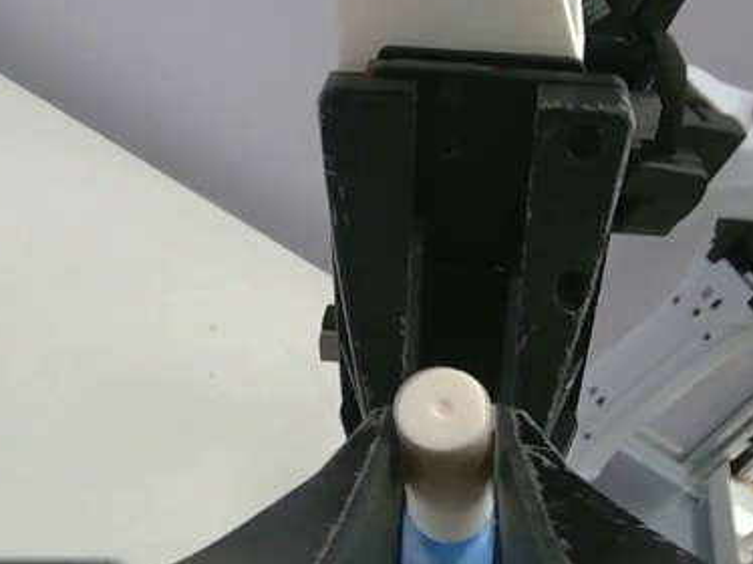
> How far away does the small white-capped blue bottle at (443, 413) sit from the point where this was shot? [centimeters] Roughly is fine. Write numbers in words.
Thirteen centimetres.
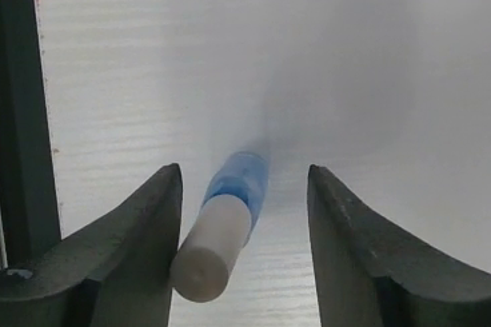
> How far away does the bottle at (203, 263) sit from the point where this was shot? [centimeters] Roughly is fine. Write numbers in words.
Thirteen centimetres.
